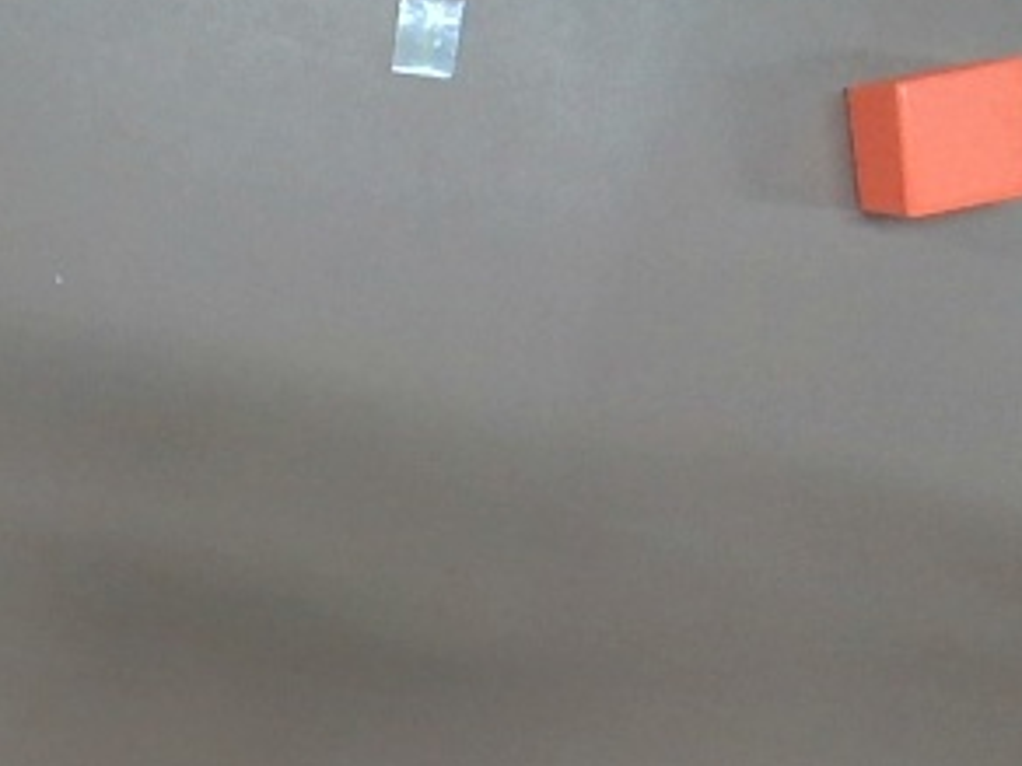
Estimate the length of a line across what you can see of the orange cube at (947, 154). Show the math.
True span ≈ 5.0 cm
Endpoints: (934, 72), (957, 210)
Span in the image = sqrt((957 - 934)^2 + (210 - 72)^2) = 140 px
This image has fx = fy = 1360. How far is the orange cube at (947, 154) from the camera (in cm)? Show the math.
Distance = focal length * true span / span in the image = 1360 * 5.0 / 140 = 48.6 cm
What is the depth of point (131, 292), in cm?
54.3
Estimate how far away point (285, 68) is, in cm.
52.5
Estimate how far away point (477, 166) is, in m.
0.53
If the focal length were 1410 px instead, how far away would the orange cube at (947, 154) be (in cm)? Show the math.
Distance = focal length * true span / span in the image = 1410 * 5.0 / 140 = 50.4 cm
